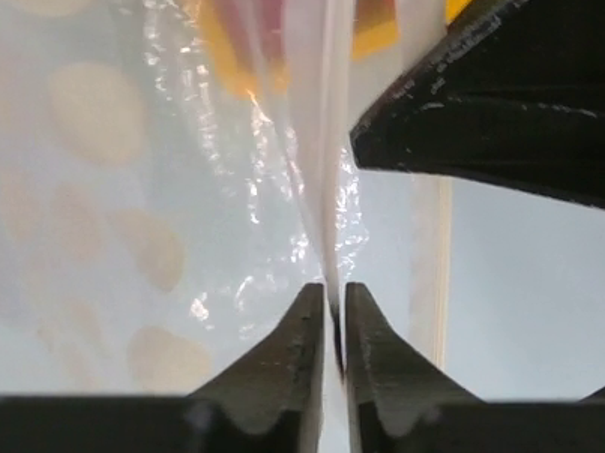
Operator: How far does the surface at (397, 287) lie from the point of view of this shot, in millimetres? Return JSON.
Robot: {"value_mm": 382}
Operator: Estimate how far from the lens the surface at (401, 297) is. (Unit: millimetres) Return JSON.
Robot: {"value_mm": 384}
Operator: How far from the surface at (317, 297) is the surface at (72, 107), in millimetres? Return JSON.
Robot: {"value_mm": 233}
Operator: hey which is further back, the surface at (317, 297) or the surface at (0, 317)
Return JSON.
Robot: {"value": "surface at (0, 317)"}
